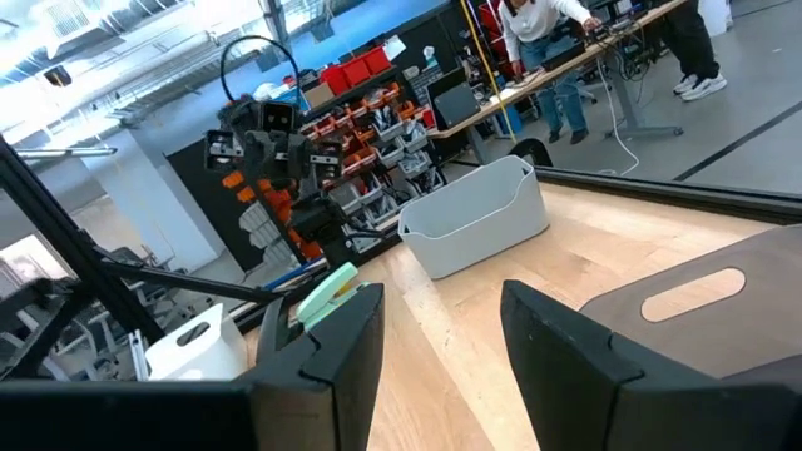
[request] Along the approach axis only, how far from the fingertips to the white bin at column 505, row 213?
[reply] 15.4 inches.
[request] is the white bin at column 505, row 213 on the gripper's right side
Yes or no?
[reply] Yes.
